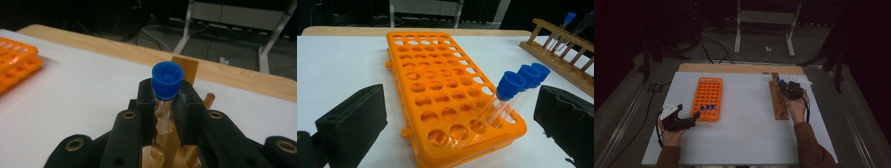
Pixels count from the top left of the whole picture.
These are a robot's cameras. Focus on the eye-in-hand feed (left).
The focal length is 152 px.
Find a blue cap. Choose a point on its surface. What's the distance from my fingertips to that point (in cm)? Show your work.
Where the fingertips would meet: pixel (160, 95), depth ≈ 11.2 cm
Blue cap: pixel (167, 80), depth ≈ 7.9 cm
Ahead = object depth − fingertip depth = 7.9 − 11.2 = -3.3 cm
Right of the fingertips ≈ 0.1 cm
Down from the fingertips ≈ -1.0 cm
Total distance = √(ahead² + right² + down²) = √((-3.3)² + 0.1² + (-1.0)²) = 3.4 cm
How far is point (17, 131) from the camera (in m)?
0.223
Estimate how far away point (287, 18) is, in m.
1.147
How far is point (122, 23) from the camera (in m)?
1.498
